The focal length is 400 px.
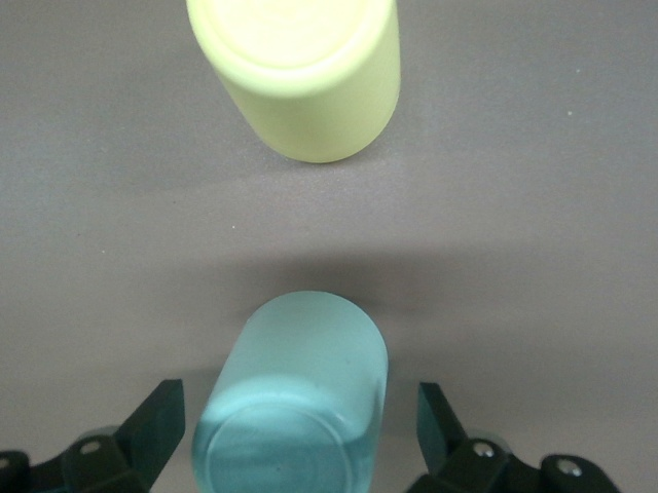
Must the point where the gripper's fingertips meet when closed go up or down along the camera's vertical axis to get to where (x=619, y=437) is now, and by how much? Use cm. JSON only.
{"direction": "down", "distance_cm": 3.2}

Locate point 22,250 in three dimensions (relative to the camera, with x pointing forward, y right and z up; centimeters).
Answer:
(20.3, -16.0, -0.1)

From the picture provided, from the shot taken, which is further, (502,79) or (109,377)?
(109,377)

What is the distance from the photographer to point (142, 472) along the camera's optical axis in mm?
114

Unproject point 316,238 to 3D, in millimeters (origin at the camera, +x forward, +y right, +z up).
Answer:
(193, -7, 5)

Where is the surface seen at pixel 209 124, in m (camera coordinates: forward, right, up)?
(0.191, -0.059, 0.059)

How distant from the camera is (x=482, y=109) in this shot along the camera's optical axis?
0.182 metres

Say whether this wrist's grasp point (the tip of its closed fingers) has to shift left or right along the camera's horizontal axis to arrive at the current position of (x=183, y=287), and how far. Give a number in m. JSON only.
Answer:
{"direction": "left", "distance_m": 0.064}

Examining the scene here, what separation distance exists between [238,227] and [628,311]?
0.625 feet

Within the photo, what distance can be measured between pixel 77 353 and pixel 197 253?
8.6 centimetres

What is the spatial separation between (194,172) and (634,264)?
0.213 m

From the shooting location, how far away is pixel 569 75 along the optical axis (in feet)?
0.583

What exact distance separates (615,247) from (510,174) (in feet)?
0.196

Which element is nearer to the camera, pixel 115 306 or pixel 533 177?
pixel 533 177

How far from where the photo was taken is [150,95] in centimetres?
19.1

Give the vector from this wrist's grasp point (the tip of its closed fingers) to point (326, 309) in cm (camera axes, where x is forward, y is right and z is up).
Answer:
(0.9, 0.9, 3.3)

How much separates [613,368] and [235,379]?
7.02 inches

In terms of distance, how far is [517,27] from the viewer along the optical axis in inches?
6.98

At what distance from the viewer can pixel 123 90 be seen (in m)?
0.192

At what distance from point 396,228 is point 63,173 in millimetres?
168

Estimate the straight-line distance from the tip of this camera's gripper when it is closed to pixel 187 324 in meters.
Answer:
0.076

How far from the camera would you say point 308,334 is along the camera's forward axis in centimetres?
14.6

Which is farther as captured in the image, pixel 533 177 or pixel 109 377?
pixel 109 377

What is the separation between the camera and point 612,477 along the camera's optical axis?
19.4 cm

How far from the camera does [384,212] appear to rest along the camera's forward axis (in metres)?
0.190
